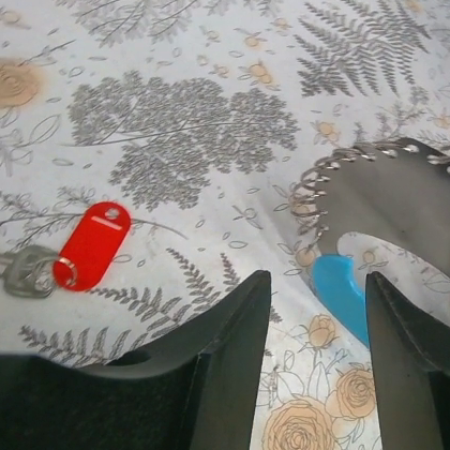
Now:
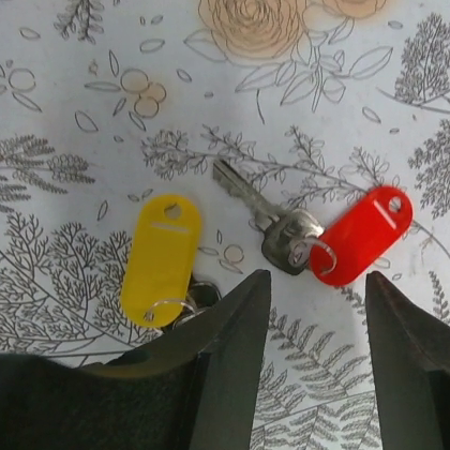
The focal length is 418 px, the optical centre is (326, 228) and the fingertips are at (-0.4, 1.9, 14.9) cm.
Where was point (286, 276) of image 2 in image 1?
[40, 301]
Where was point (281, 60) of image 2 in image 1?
out of view
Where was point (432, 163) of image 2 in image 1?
[129, 176]
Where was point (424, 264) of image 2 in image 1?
[159, 245]
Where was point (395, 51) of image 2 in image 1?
[62, 116]
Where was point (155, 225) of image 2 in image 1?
out of view
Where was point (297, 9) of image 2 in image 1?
out of view
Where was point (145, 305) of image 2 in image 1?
out of view
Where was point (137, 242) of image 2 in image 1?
out of view
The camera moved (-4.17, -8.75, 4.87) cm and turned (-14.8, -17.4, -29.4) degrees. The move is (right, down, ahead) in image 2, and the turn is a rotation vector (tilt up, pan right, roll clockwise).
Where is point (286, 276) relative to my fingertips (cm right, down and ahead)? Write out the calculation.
Same point in image 1: (40, 301)
Lens distortion: small
Without the rotation = (40, 301) rotated by (14.8, 17.4, 29.4) degrees = (216, 90)
Disparity in y = 90 - 276 = -186 px
Pixels from centre = 90 - 228 = -138 px
Depth = (focal length * move down - pixels from centre * move ahead) / disparity = (418 * (-8.75) - (-138) * 4.87) / (-186) = (-3657.5 - (-672.06)) / (-186) = -2985.44 / (-186) = 16.1 cm
Right of the camera = (x - centre x) * depth / focal length = (286 - 326) * 16.1 / 418 = -1.5 cm
Down from the camera = (y - centre y) * depth / focal length = (276 - 228) * 16.1 / 418 = 1.8 cm
From the fingertips = (right, down, depth) - fingertips = (-1.5, 1.8, 16.1) - (-0.4, 1.9, 14.9) = (-1.1, -0.1, 1.2) cm
Between the fingers? maybe
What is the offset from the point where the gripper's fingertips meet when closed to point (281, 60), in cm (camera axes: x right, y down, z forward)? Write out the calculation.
Same point in image 1: out of view, so can't triangulate
Depth by eye ≈ 15.6 cm
Right of the camera = (x - centre x) * depth / focal length = (281 - 326) * 15.6 / 418 = -1.7 cm
Down from the camera = (y - centre y) * depth / focal length = (60 - 228) * 15.6 / 418 = -6.3 cm
From the fingertips = (right, down, depth) - fingertips = (-1.7, -6.3, 15.6) - (-0.4, 1.9, 14.9) = (-1.3, -8.2, 0.7) cm
Between the fingers? no
